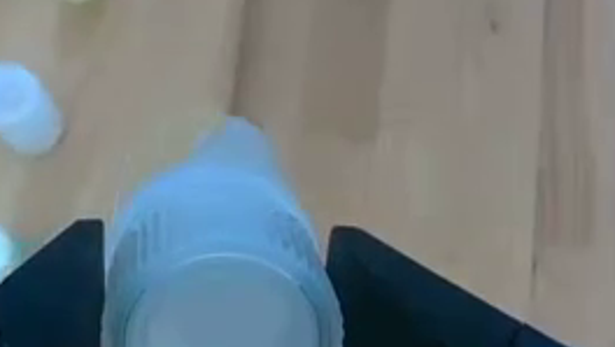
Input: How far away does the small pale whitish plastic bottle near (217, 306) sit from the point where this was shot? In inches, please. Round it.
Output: Roughly 4 inches from the viewpoint.
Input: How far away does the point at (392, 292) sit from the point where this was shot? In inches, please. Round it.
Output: Roughly 3 inches from the viewpoint.
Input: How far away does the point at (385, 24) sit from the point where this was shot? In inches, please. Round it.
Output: Roughly 19 inches from the viewpoint.
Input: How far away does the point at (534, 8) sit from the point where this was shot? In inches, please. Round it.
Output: Roughly 20 inches from the viewpoint.
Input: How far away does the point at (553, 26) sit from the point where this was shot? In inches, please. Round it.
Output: Roughly 20 inches from the viewpoint.
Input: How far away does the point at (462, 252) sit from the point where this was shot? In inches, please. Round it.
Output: Roughly 18 inches from the viewpoint.
